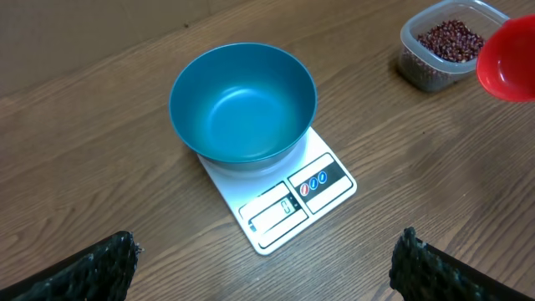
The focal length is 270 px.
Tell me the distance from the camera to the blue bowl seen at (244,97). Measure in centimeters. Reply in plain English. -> The distance from the camera to the blue bowl is 38 cm.
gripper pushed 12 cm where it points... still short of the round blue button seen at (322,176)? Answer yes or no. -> yes
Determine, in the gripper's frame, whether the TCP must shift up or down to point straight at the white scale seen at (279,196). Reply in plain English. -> In the gripper's own frame, pointing straight at the white scale seen at (279,196) requires the gripper to move down.
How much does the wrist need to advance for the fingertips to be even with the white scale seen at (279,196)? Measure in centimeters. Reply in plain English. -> The approach depth from the fingertips to the white scale is about 21 cm.
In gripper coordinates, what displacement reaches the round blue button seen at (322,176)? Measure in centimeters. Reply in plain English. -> The TCP reaches the round blue button seen at (322,176) after a tool-frame translation of 7 cm right, 11 cm down and 23 cm forward.
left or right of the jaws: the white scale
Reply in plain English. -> To grasp the white scale, the jaws have to slide right.
